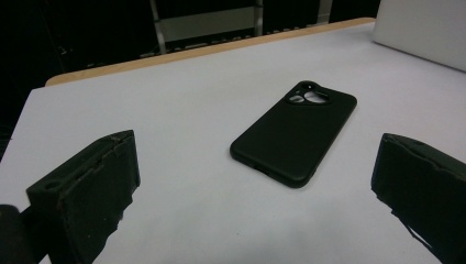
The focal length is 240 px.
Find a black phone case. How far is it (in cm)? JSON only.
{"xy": [281, 146], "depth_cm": 21.7}
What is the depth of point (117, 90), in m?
0.333
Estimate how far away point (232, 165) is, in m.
0.215
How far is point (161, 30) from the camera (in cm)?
158.1
